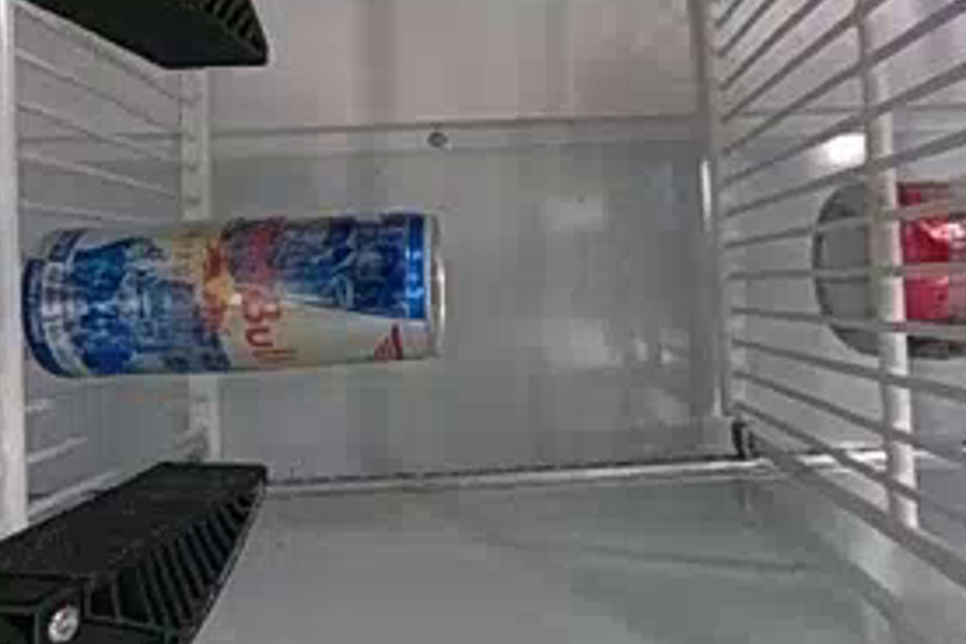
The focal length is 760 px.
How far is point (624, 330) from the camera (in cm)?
41.6
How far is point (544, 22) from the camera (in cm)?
41.4
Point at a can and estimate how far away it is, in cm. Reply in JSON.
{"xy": [236, 295], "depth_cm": 23.9}
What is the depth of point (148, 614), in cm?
12.8
